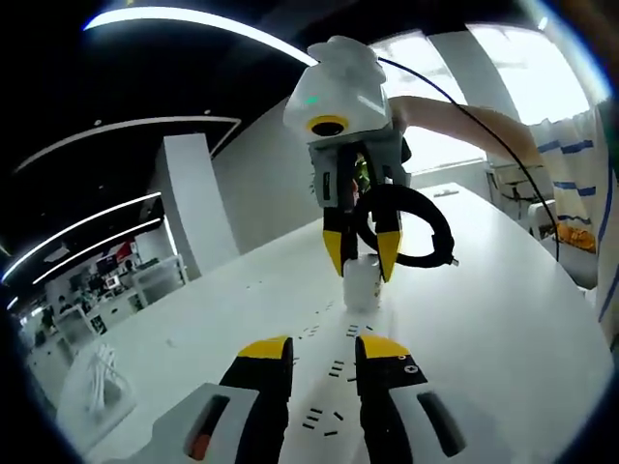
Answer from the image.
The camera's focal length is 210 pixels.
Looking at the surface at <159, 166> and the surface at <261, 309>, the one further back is the surface at <159, 166>.
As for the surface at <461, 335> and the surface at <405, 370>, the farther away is the surface at <461, 335>.
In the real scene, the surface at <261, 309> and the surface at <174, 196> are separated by 107.4 inches, point to point.
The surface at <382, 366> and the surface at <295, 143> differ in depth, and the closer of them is the surface at <382, 366>.
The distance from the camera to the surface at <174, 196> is 87.0 inches.
